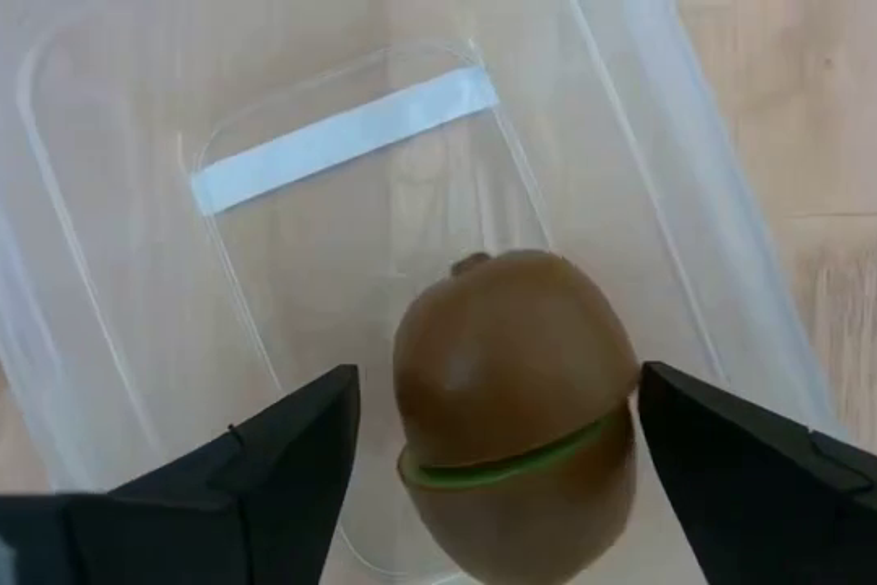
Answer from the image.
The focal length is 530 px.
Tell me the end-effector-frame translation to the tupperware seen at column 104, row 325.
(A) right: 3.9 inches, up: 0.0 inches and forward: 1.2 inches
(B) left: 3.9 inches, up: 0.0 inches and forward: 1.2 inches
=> B
